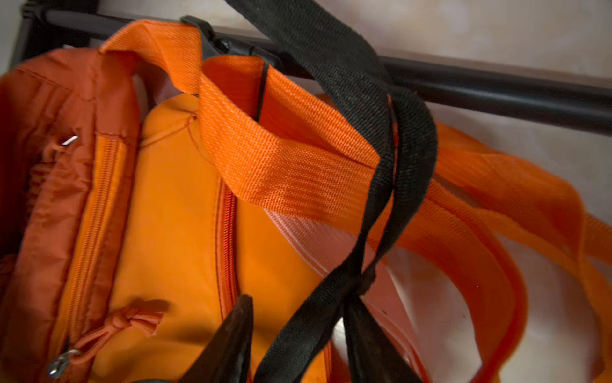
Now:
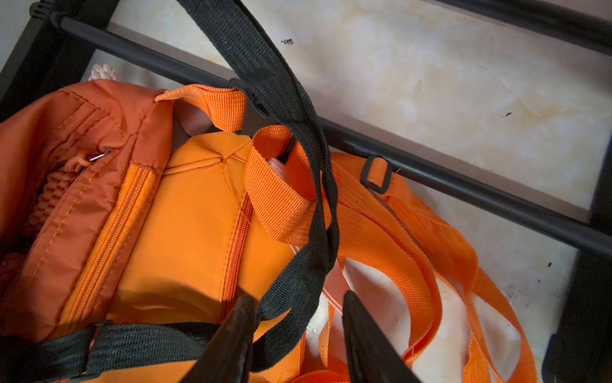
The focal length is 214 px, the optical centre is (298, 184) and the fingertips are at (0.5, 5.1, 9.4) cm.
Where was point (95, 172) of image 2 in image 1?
[69, 155]
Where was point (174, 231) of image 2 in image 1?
[161, 209]
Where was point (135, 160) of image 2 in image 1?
[100, 130]
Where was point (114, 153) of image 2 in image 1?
[81, 129]
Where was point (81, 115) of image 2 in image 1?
[43, 95]
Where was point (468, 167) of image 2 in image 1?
[567, 77]
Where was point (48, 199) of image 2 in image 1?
[36, 194]
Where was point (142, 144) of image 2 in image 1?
[102, 110]
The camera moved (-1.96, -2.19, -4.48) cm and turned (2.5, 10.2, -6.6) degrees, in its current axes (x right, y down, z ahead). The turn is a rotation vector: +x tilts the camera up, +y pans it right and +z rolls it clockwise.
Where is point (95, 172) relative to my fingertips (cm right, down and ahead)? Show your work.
In image 1: (69, 155)
Lens distortion: small
Corrected for the turn = (69, 155) rotated by (-2.5, -10.2, 6.6) degrees = (-24, 123)
Disparity in x = -24 − 95 = -119 px
Pixels from centre = -24 − 298 = -322 px
Depth = (focal length × move right − pixels from centre × move ahead) ÷ disparity = (214 × (-1.96) − (-322) × (-4.48)) ÷ (-119) = (-419.44 − 1442.56) ÷ (-119) = -1862 ÷ (-119) = 15.6 cm
Right of the camera = (x − centre x) × depth ÷ focal length = (95 − 298) × 15.6 ÷ 214 = -14.8 cm
Down from the camera = (y − centre y) × depth ÷ focal length = (172 − 184) × 15.6 ÷ 214 = -0.9 cm
From the fingertips = (right, down, depth) − fingertips = (-14.8, -0.9, 15.6) − (0.5, 5.1, 9.4) = (-15.3, -6.0, 6.2) cm
Between the fingers? no
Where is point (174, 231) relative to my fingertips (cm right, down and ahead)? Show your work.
In image 1: (161, 209)
Lens distortion: small
Corrected for the turn = (161, 209) rotated by (-2.5, -10.2, 6.6) degrees = (96, 202)
Disparity in x = 96 − 174 = -78 px
Pixels from centre = 96 − 298 = -202 px
Depth = (focal length × move right − pixels from centre × move ahead) ÷ disparity = (214 × (-1.96) − (-202) × (-4.48)) ÷ (-78) = (-419.44 − 904.96) ÷ (-78) = -1324.4 ÷ (-78) = 17.0 cm
Right of the camera ≈ -9.9 cm
Down from the camera ≈ 3.5 cm
From the fingertips = (right, down, depth) − fingertips = (-9.9, 3.5, 17.0) − (0.5, 5.1, 9.4) = (-10.4, -1.6, 7.6) cm
Between the fingers? no
